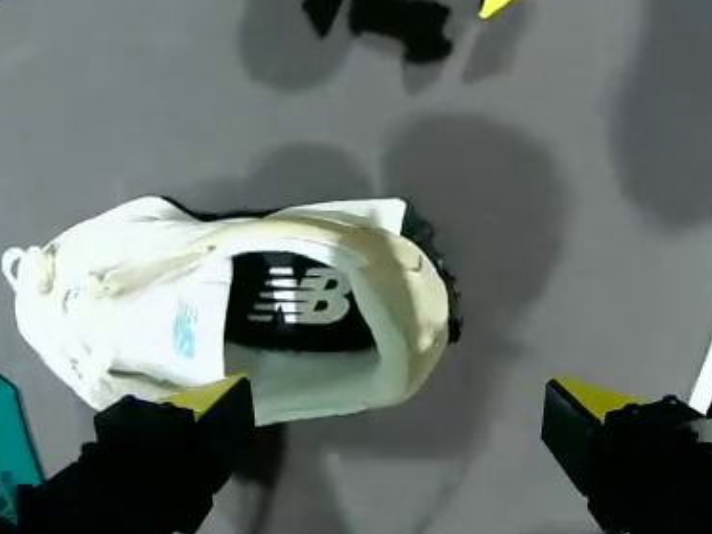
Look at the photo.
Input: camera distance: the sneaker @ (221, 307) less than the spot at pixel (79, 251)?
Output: yes
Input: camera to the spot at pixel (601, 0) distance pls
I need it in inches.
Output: 8 in
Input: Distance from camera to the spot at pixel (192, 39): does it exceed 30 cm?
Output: no
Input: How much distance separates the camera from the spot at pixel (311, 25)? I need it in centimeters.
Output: 21 cm
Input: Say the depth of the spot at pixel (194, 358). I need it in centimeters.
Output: 16 cm
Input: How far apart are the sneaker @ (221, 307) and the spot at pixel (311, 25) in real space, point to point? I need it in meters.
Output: 0.17 m
